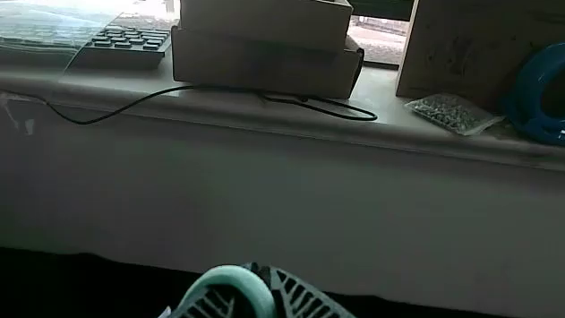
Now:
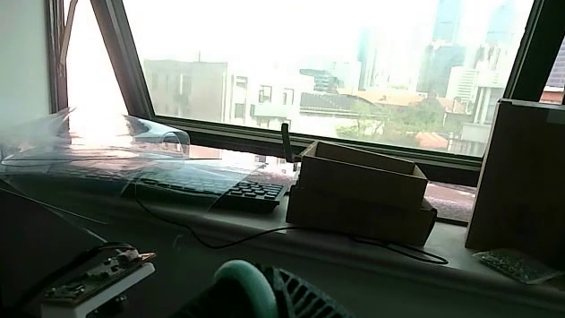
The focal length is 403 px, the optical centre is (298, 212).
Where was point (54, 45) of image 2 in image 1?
out of view
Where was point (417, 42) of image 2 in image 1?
out of view
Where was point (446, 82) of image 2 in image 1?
out of view
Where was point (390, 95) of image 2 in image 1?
out of view
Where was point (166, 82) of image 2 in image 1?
out of view
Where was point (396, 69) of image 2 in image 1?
out of view
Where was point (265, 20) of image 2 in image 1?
out of view
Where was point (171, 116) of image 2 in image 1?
out of view
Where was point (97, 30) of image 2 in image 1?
out of view
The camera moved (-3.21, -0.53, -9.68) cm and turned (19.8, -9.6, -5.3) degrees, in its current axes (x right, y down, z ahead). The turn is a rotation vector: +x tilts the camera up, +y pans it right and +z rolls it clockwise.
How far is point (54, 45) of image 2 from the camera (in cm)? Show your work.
Match in image 1: out of view, so can't triangulate
Depth ~ 103.0 cm
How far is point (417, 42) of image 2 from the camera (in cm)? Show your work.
Match in image 1: out of view, so can't triangulate
Depth ~ 90.5 cm
